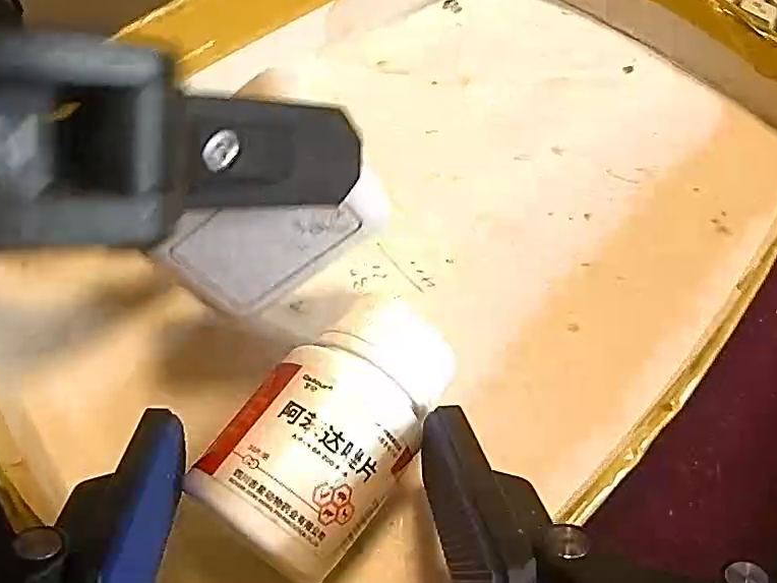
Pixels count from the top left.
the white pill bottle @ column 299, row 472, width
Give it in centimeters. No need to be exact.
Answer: That'd be about 3 cm.
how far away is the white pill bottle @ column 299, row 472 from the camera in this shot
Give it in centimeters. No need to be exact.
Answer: Estimated at 10 cm.
